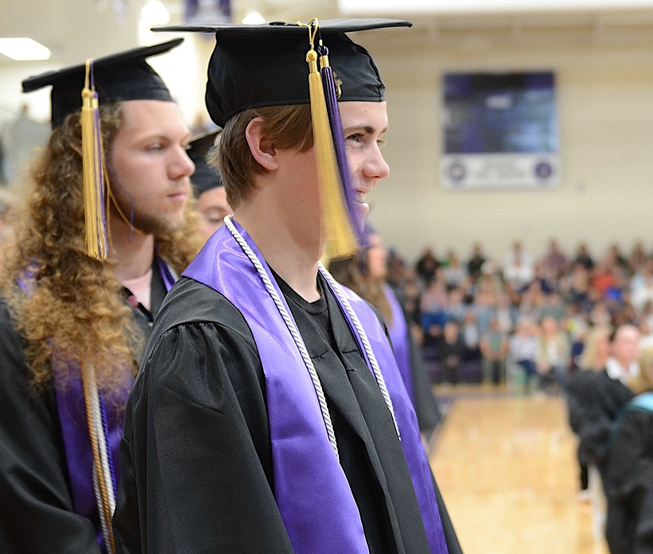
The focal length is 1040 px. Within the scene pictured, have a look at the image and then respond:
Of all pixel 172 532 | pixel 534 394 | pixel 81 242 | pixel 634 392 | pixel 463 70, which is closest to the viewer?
pixel 172 532

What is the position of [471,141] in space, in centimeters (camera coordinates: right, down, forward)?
(287, -269, 2065)

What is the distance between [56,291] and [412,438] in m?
0.86

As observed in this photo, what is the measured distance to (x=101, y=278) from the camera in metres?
2.12

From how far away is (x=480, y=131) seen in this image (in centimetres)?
2060

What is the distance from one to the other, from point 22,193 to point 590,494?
22.9 ft

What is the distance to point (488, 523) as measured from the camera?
782 cm

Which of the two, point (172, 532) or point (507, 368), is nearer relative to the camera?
point (172, 532)

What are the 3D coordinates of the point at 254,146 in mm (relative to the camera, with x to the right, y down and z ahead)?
(-102, -188, 1511)

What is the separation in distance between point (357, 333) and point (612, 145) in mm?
19916

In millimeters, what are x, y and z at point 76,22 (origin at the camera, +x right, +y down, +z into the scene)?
(-2873, -2927, 12288)

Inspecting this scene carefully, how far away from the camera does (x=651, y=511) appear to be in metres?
4.15

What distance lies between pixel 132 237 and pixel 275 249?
783 millimetres

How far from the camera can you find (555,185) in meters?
20.6

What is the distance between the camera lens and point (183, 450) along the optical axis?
130 cm

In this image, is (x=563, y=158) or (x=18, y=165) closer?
(x=18, y=165)

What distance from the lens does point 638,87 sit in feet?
67.2

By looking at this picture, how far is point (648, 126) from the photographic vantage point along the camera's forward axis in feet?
67.3

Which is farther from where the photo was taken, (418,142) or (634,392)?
(418,142)

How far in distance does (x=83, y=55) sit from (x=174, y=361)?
1196 cm

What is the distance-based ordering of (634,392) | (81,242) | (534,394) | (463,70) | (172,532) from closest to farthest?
(172,532)
(81,242)
(634,392)
(534,394)
(463,70)

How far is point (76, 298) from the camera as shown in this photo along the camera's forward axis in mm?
2072

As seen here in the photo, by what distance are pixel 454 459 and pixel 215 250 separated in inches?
373
